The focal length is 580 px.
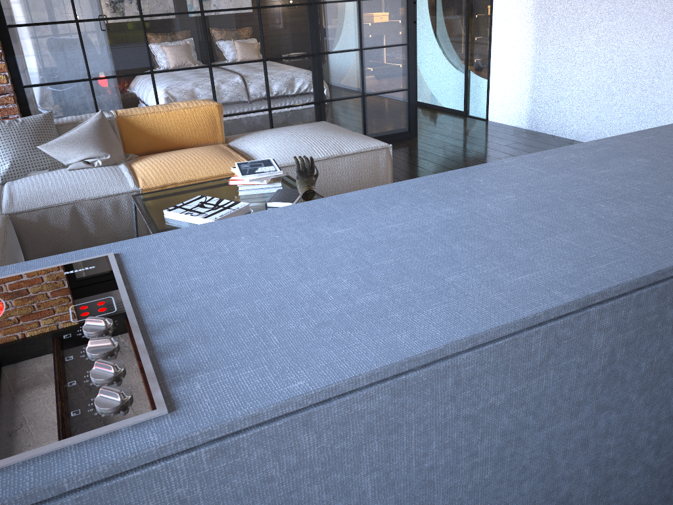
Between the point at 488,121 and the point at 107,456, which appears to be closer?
the point at 107,456

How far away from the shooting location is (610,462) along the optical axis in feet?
3.18

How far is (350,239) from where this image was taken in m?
1.03

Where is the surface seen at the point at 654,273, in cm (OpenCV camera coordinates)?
(46, 2, 84)

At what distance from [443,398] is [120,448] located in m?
0.38

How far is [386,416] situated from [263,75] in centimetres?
420

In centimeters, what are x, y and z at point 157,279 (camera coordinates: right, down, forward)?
(-29, 4, 93)

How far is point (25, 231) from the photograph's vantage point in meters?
2.92

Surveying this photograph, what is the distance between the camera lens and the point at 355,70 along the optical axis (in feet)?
15.9

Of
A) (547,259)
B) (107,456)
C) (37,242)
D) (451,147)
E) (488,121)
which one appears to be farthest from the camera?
(488,121)

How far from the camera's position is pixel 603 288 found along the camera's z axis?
81cm

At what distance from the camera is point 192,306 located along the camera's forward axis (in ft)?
2.75

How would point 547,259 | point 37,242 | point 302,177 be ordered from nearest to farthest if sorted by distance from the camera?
point 547,259
point 302,177
point 37,242

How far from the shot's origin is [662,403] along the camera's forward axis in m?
0.98

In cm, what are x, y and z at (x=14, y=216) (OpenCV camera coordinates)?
(-160, -20, 289)

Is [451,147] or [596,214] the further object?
[451,147]

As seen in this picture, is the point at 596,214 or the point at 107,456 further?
the point at 596,214

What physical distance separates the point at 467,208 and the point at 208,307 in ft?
1.84

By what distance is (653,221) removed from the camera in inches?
39.9

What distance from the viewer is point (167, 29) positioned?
4130mm

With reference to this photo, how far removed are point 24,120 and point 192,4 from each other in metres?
1.49

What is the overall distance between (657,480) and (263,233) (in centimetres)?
85

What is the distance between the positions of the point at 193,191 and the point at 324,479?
233 centimetres
